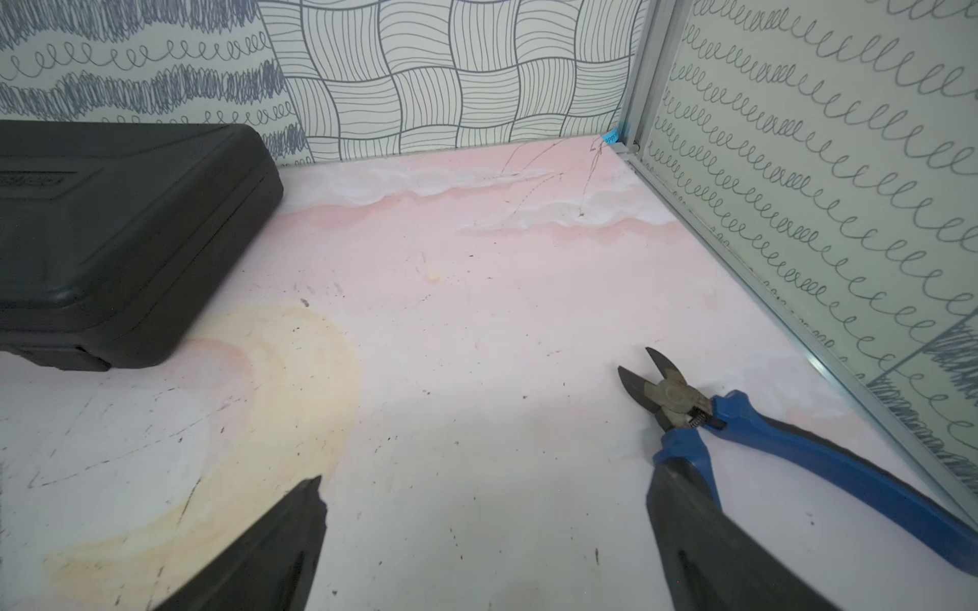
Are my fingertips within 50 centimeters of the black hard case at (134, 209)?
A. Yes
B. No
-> A.
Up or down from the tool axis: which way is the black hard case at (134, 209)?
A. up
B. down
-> A.
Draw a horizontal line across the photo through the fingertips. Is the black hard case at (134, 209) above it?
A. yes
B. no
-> A.
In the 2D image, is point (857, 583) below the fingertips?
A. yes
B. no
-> A.
